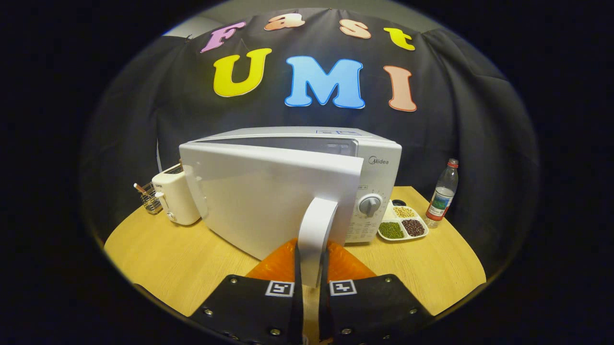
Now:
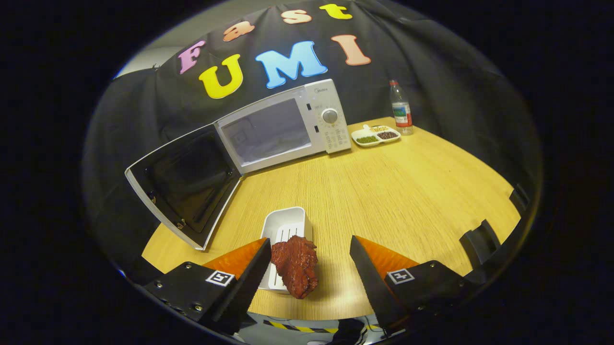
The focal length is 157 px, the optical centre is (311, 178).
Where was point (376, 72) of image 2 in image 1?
[416, 125]
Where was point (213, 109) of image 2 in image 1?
[211, 107]
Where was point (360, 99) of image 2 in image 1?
hidden
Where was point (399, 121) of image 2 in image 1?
[434, 213]
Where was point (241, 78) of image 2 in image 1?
[258, 80]
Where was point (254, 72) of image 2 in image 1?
[278, 77]
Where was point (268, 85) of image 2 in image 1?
[288, 101]
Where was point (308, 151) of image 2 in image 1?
hidden
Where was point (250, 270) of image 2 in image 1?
on the gripper
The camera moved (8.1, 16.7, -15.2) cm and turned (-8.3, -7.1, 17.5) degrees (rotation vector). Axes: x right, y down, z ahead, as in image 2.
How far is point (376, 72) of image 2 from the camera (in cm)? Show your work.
In image 1: (416, 125)
Lens distortion: too large to triangulate
Depth ~ 61.9 cm
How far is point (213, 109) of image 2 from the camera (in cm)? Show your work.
In image 1: (211, 107)
Lens distortion: too large to triangulate
Depth ~ 73.9 cm
